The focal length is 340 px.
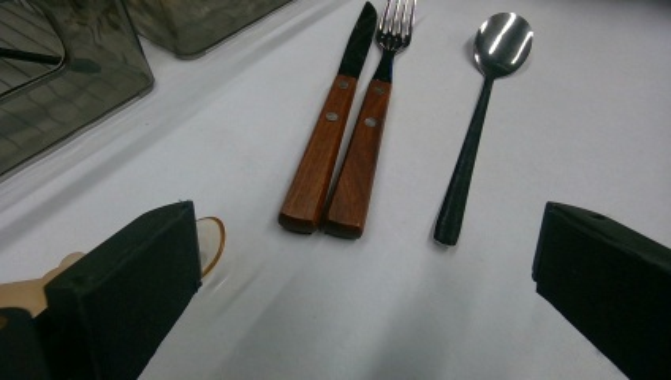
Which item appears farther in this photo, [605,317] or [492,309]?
[492,309]

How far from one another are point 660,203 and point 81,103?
0.907ft

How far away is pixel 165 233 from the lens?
71 mm

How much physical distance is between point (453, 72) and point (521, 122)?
53 millimetres

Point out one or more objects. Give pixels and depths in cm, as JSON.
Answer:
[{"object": "wooden-handled knife", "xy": [328, 133], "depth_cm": 16.1}, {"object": "dark-handled spoon", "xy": [477, 119], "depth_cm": 18.7}, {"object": "wooden-handled fork", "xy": [364, 143], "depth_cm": 16.0}]

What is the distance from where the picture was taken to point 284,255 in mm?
132

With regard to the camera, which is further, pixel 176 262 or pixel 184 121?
pixel 184 121

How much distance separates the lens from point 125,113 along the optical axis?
174 mm

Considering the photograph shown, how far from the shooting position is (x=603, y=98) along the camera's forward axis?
209mm

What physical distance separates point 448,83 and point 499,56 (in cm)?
3.9

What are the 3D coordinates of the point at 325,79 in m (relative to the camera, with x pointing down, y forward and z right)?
(-0.064, 0.201, -0.005)

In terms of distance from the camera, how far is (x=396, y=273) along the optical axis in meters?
0.131

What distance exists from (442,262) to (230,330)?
0.082 meters

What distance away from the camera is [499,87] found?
0.208 metres

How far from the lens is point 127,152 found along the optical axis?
6.23 inches

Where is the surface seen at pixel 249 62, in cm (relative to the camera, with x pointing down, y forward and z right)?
(-7.7, 20.6, -5.1)

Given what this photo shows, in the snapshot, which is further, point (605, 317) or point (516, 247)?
point (516, 247)

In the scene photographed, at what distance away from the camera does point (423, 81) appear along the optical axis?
8.13 inches
